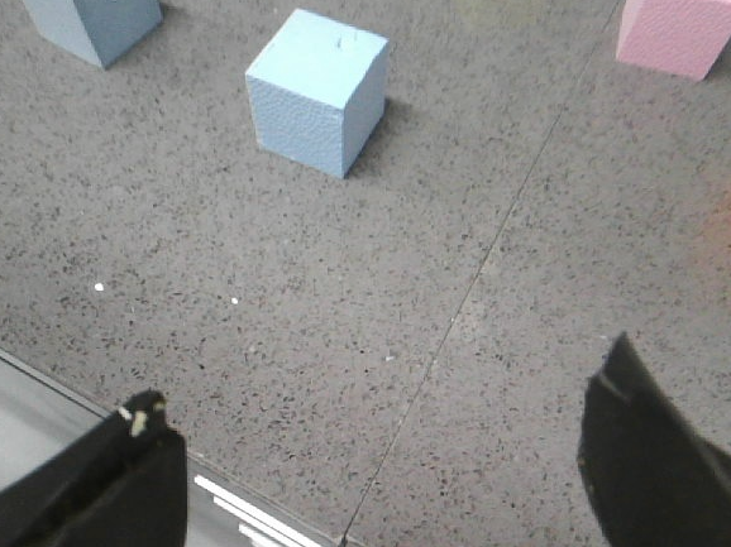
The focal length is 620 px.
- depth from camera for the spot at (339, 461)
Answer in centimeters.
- Approximately 29.4 centimeters.
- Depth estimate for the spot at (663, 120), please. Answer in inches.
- It's about 16.0 inches away.
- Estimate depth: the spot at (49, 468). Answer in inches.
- Close to 3.4 inches.
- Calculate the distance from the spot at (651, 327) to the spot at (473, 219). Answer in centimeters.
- My estimate is 11.1 centimeters.
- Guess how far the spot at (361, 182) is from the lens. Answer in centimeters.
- It's about 37.6 centimeters away.
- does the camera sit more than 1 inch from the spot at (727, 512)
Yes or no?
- Yes.
